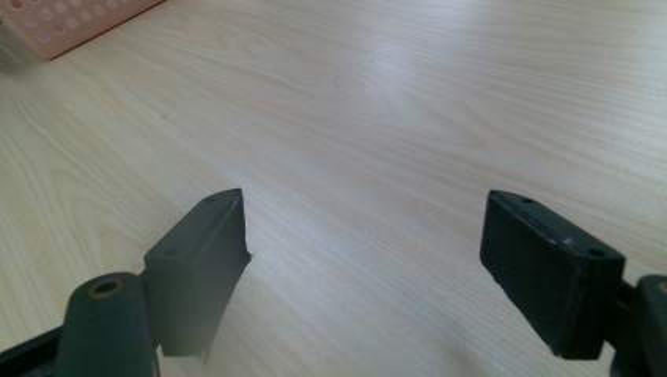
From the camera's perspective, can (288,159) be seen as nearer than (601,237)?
No

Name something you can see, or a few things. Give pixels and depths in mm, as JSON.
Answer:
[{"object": "basket", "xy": [71, 24], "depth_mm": 352}]

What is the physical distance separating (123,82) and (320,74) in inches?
7.16

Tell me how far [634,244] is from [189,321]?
0.175 meters

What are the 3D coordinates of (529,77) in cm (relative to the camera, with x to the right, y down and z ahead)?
(12.7, -7.1, 22.0)

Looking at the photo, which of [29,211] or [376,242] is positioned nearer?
[376,242]

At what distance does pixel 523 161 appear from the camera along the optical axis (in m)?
0.181

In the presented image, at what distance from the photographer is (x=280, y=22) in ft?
1.059

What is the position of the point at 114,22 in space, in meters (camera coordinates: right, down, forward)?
(-0.245, -0.185, 0.379)

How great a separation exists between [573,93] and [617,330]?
0.617 feet

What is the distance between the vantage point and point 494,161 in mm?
184

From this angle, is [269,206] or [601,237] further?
[269,206]

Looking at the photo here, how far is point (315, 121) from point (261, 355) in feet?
0.471

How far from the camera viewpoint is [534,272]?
0.248 feet

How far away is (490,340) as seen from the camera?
0.131m

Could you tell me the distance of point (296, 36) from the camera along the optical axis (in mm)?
301

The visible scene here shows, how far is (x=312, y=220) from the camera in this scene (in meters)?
0.179

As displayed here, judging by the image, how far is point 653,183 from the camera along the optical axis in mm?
161
